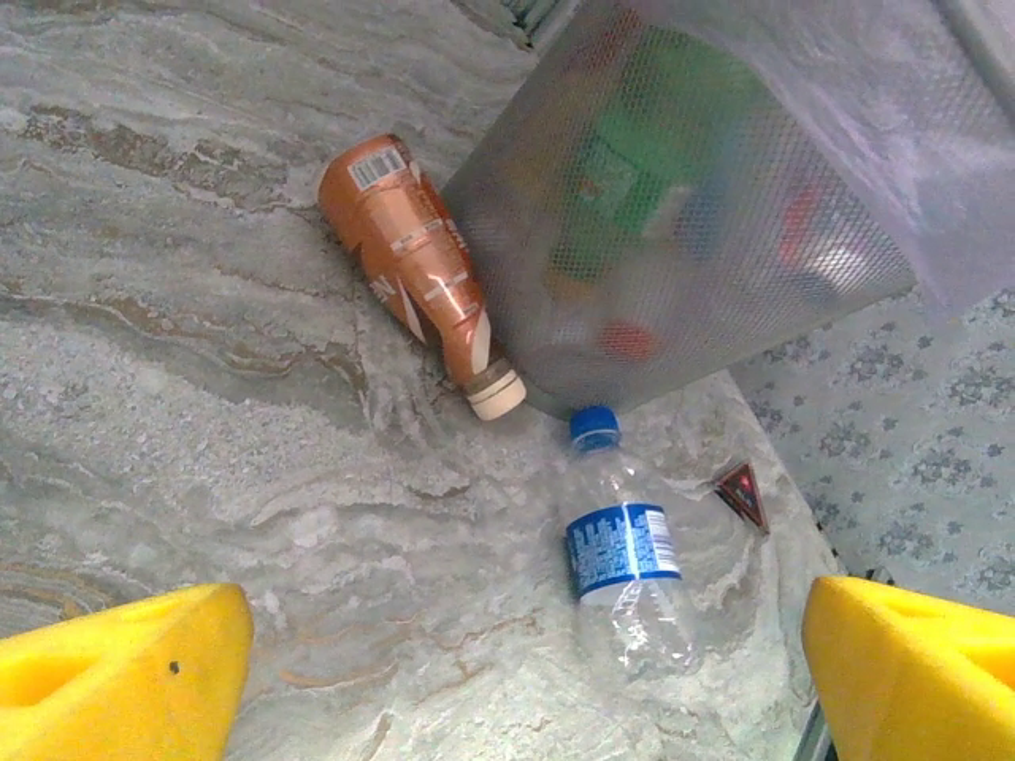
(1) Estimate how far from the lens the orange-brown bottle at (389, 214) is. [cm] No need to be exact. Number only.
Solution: 32
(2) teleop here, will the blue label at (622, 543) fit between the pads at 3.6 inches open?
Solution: Yes.
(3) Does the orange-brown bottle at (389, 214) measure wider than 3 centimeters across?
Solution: Yes.
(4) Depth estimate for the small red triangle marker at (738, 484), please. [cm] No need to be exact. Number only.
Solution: 51
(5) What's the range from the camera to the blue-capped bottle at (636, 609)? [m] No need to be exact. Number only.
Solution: 0.32
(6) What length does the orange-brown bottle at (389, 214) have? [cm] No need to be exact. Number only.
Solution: 16
